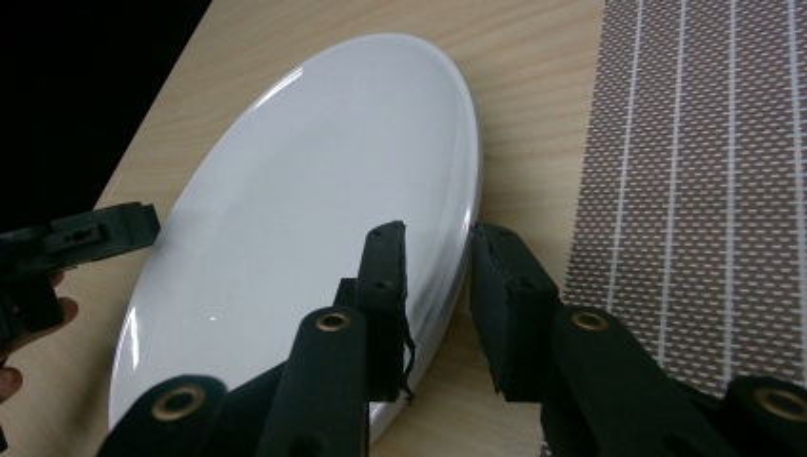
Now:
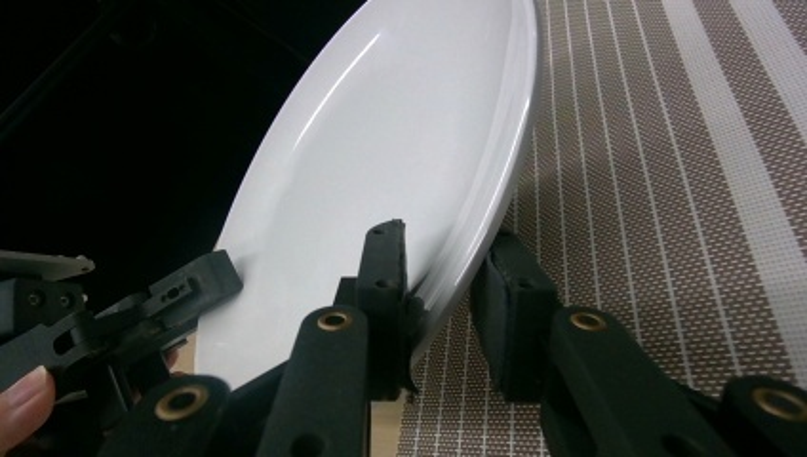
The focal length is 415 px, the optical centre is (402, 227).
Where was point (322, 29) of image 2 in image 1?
out of view
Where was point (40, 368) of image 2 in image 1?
out of view
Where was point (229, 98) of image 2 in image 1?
out of view
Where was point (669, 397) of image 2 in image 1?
on the gripper
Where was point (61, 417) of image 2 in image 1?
out of view
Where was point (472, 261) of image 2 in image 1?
moved
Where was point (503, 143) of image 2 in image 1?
moved
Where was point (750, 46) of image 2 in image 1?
out of view
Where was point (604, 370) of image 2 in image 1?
on the gripper
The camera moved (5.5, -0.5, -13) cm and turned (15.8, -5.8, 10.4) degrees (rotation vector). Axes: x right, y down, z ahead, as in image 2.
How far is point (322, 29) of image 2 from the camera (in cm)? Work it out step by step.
Match in image 1: out of view, so can't triangulate
Depth ≈ 169.9 cm
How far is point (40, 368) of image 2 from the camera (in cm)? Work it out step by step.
Match in image 1: out of view, so can't triangulate
Depth ≈ 17.8 cm
